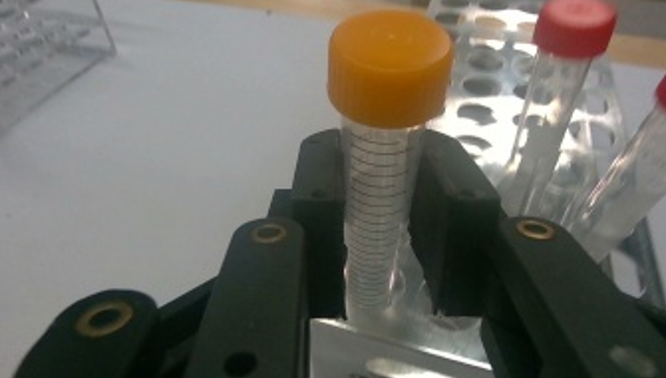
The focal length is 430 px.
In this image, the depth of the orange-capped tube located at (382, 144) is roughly 7.5 cm.
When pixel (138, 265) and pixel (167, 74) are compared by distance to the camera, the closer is pixel (138, 265).
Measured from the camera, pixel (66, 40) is 33.6 cm away.
